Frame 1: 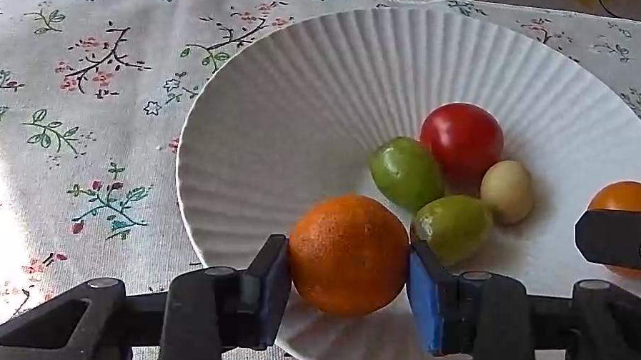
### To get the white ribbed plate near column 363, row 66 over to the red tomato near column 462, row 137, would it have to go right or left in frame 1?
right

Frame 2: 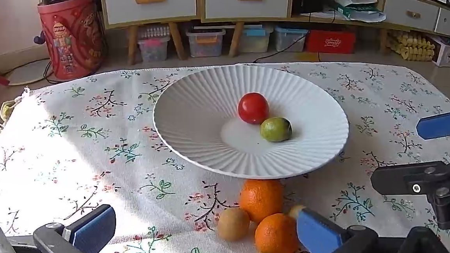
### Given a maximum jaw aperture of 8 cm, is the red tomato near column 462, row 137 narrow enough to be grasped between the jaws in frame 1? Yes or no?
Yes.

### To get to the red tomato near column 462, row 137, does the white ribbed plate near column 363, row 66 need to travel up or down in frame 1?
down

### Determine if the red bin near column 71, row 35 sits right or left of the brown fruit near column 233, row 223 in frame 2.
left

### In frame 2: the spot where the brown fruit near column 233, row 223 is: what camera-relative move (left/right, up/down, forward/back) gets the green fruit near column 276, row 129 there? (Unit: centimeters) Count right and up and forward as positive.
[-5.3, -7.8, -8.0]

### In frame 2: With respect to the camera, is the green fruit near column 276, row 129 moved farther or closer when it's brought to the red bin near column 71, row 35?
farther

